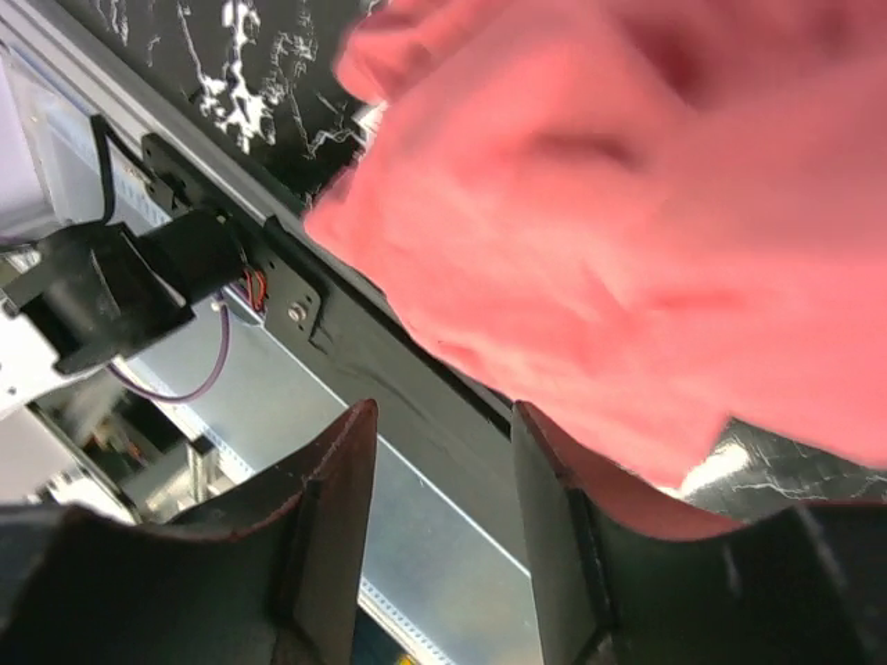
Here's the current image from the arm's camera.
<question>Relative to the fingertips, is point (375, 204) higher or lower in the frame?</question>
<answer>higher</answer>
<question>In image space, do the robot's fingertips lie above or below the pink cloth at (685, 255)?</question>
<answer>below</answer>
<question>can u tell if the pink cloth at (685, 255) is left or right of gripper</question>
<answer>right</answer>
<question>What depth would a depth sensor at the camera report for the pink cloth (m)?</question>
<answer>about 0.20 m</answer>
